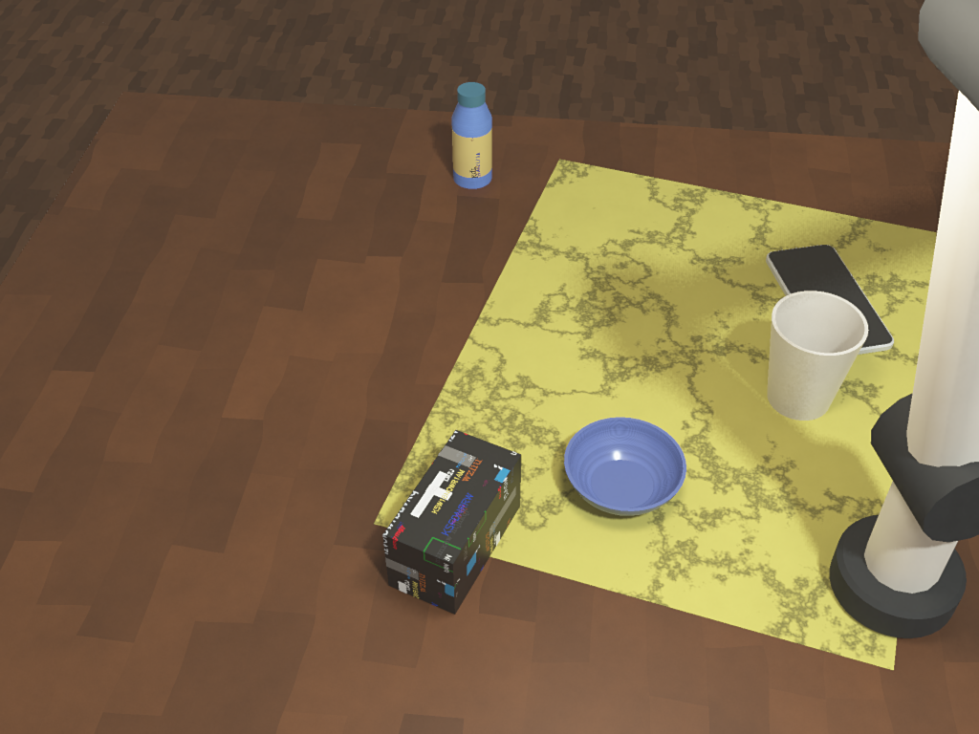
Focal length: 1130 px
**How far from the camera would you say the box at <453, 521> is (millimeters)? Answer in a sentence.**
It's roughly 860 mm from the lens.

**At what distance from the camera does the bottle at <471, 138> appear (millimeters)? Answer in a sentence.**
It's 1226 mm away.

**What is the Euclidean distance between the cup at <805, 371> and the bowl at <624, 465> (millimeters)? Tell me briefly.**
Just about 176 mm.

**What's the camera depth reading for the cup at <805, 371> (millimeters)? Answer in a sentence.**
It's roughly 972 mm from the lens.

**how far the box at <453, 521> from the bottle at <471, 138>
(in millimeters) Tell me briefly.**
roughly 518 mm

**What distance is the surface at <780, 319> from the camera at (millimeters)? Answer in a sentence.**
I'd say 1009 mm.

**need distance the surface at <137, 88> to the surface at <404, 579>
(in millimeters) Tell me briefly.**
Approximately 2106 mm.

